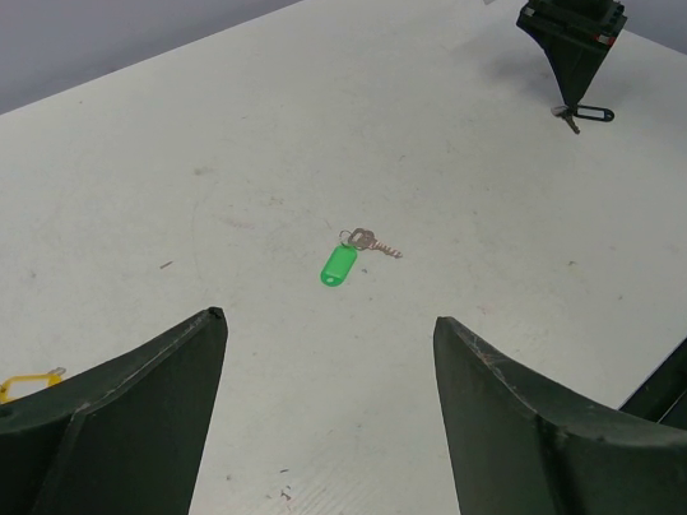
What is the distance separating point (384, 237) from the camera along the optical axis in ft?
1.578

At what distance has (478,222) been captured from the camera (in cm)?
49.1

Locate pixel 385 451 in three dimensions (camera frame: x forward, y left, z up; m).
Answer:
(0.356, -0.030, -0.140)

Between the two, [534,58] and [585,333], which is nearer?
[585,333]

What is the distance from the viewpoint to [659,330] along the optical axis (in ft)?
1.348

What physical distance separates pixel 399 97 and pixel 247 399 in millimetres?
414

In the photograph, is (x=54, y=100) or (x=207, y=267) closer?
(x=207, y=267)

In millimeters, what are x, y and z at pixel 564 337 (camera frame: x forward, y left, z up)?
(410, -182, -66)

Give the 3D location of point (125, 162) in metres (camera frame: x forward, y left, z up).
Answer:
(0.559, 0.243, 0.106)

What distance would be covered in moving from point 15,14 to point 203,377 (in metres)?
0.652

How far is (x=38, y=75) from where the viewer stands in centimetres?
63.9

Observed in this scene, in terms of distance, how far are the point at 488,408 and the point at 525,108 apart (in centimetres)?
58.3

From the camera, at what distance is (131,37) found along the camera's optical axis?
681 millimetres

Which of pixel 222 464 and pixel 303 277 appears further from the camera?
pixel 303 277

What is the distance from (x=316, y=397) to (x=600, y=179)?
374 millimetres

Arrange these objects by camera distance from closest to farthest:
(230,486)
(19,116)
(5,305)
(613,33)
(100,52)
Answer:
(230,486) < (5,305) < (613,33) < (19,116) < (100,52)

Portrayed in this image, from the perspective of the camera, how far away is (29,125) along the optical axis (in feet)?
1.991

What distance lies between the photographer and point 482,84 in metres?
0.635

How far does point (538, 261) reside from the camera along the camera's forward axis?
45.8 centimetres

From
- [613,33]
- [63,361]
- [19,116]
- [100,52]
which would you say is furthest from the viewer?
[100,52]

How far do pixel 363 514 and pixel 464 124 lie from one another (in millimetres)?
434

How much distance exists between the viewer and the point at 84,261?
472mm

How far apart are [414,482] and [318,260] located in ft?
0.687
